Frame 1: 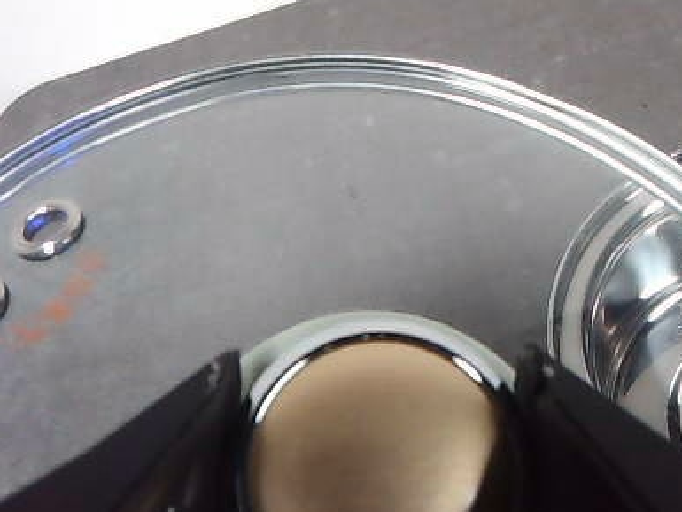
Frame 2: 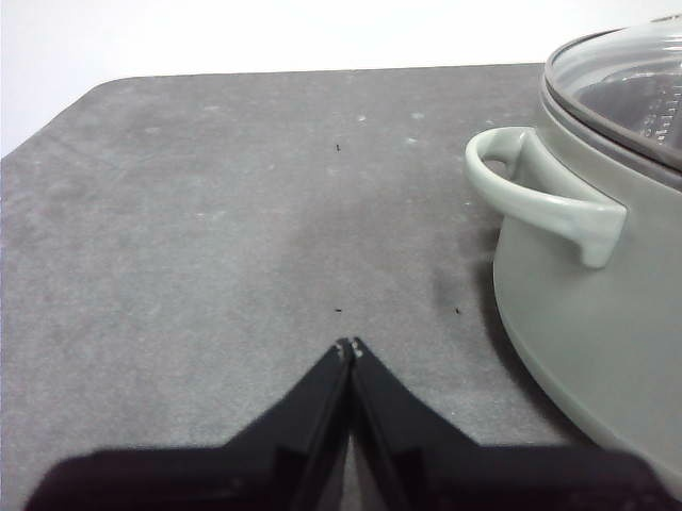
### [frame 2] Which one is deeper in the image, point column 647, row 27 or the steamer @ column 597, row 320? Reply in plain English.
Point column 647, row 27 is further away.

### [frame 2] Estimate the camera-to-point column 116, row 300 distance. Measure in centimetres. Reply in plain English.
Estimated at 31.8 cm.

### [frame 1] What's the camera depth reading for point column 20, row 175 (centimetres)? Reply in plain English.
It's 21.2 cm away.

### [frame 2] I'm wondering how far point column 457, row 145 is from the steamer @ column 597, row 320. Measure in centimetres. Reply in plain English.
They're about 35.4 cm apart.

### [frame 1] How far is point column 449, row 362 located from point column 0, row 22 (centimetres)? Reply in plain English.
82.5 cm or so.

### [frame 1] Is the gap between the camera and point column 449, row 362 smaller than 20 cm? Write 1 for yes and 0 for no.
1

